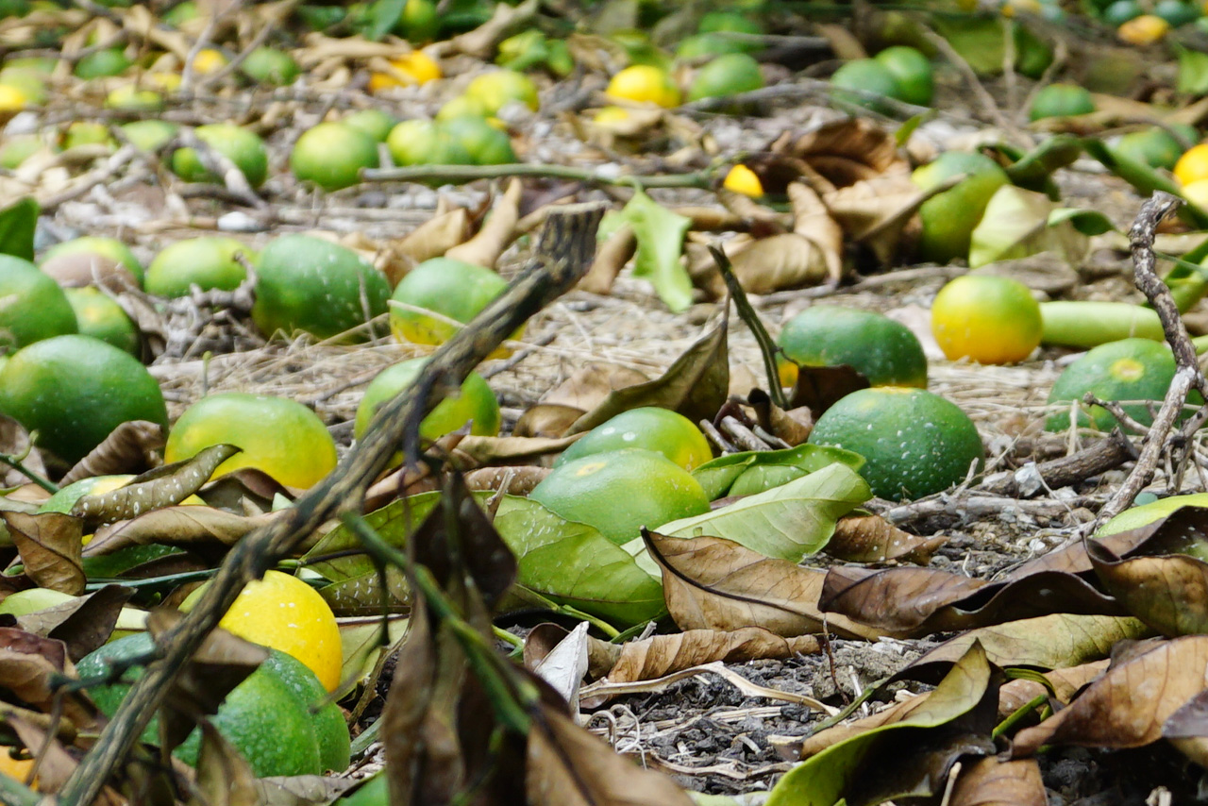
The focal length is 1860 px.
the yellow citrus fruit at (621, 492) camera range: 68.3 centimetres
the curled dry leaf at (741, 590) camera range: 62.4 centimetres
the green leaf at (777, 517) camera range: 67.6 centimetres
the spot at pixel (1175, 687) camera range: 50.8 centimetres
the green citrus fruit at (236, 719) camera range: 50.6 centimetres
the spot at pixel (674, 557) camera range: 61.9 centimetres
